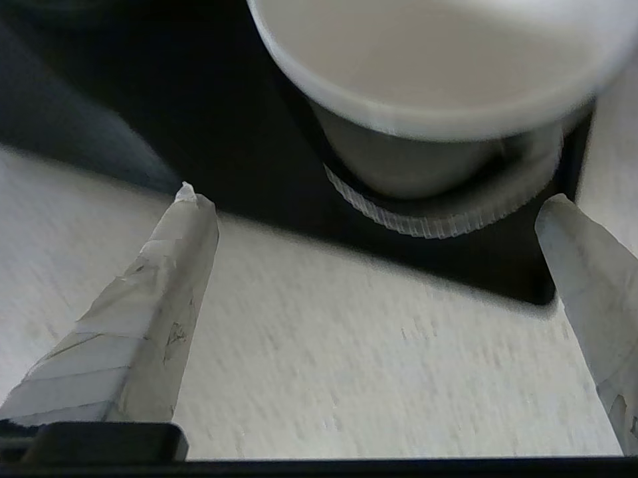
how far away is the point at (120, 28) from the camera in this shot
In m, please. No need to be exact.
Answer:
0.23 m
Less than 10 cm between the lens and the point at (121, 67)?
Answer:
no
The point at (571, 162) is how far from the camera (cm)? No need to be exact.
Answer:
17 cm
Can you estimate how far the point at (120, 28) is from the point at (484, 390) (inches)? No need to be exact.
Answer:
10 in
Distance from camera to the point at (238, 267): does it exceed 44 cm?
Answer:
no
